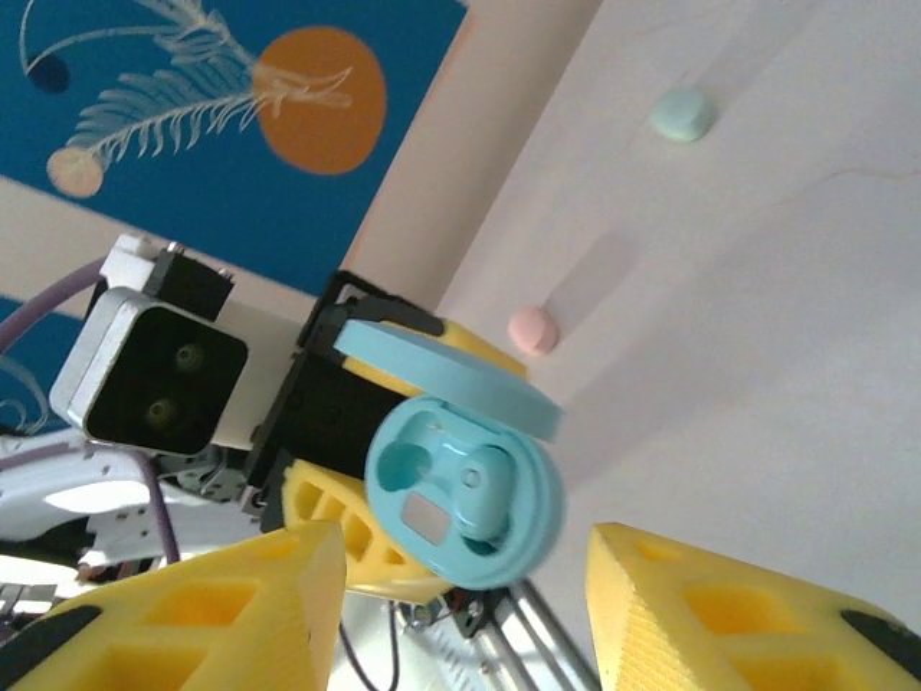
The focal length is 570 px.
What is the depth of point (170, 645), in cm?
5.7
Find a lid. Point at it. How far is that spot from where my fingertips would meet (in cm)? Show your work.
Where the fingertips would meet: at (465, 548), depth ~ 9.4 cm
Lid: at (452, 375), depth ~ 11.0 cm
Ahead = object depth - fingertip depth = 11.0 - 9.4 = 1.6 cm
Right of the fingertips ~ -0.2 cm
Down from the fingertips ~ -2.8 cm
Straight-line distance = sqrt(ahead**2 + right**2 + down**2) = sqrt(1.6**2 + (-0.2)**2 + (-2.8)**2) = 3.2 cm
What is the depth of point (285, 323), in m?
0.212
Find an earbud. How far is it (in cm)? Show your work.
Location: (487, 471)
Edge pixels: (475, 540), (492, 447)
Size in the image = sqrt((492 - 475)**2 + (540 - 447)**2) = 95 px
Physical size ~ 2.1 cm
Depth = focal length * physical size / size in the image = 570 * 2.1 / 95 = 12.6 cm
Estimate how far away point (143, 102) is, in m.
0.590
